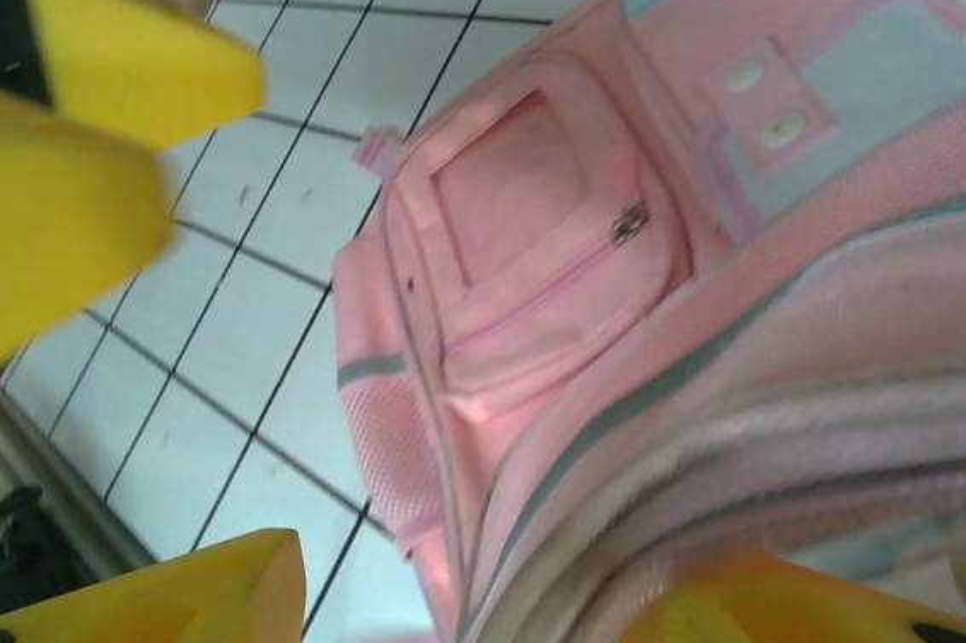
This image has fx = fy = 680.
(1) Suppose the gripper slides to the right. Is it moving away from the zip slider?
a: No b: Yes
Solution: a
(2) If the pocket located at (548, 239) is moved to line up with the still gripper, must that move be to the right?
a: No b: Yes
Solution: a
